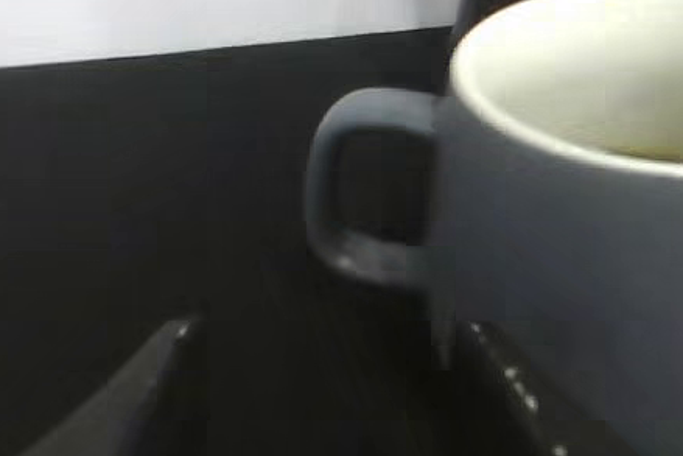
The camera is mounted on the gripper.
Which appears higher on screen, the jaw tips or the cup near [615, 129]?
The cup near [615, 129].
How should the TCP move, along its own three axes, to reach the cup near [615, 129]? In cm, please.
Right by 7.2 centimetres, up by 1.8 centimetres, forward by 7.9 centimetres.
